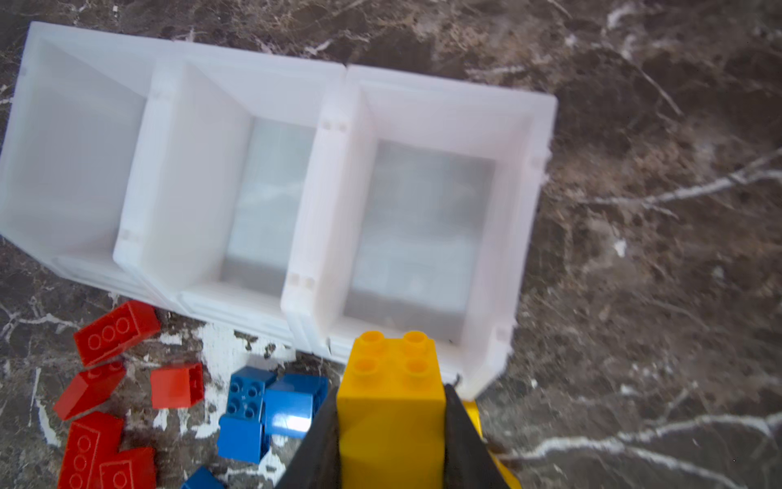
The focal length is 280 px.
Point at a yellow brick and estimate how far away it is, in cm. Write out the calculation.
Location: (392, 393)
Edges: (337, 410), (444, 410)
Span in the image = 444 - 337 = 107 px
Physical span: about 3.1 cm
Depth = focal length * physical span / span in the image = 280 * 3.1 / 107 = 8.1 cm
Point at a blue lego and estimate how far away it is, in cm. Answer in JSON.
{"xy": [294, 398], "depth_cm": 21.0}
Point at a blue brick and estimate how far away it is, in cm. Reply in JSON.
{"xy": [251, 381], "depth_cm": 22.8}
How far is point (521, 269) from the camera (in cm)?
14.7
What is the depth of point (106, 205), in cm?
26.0
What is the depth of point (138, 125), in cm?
27.3
